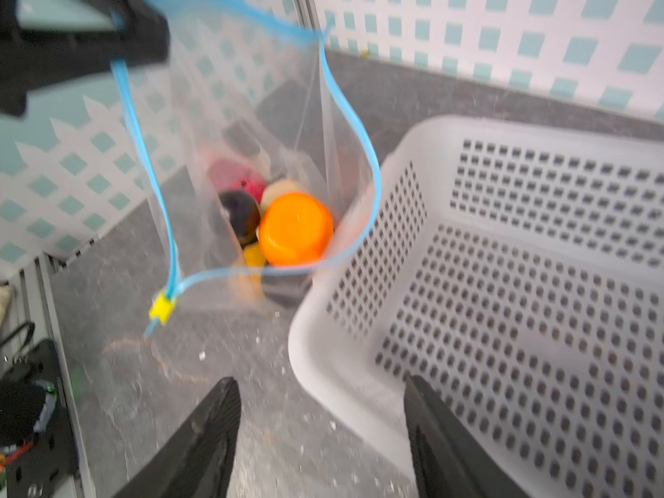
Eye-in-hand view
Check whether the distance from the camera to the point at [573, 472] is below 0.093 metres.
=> nope
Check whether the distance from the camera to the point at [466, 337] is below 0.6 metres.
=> yep
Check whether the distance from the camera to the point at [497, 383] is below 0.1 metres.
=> nope
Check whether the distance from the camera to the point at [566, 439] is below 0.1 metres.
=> nope
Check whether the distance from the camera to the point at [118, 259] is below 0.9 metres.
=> yep
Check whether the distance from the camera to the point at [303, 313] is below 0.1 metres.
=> nope
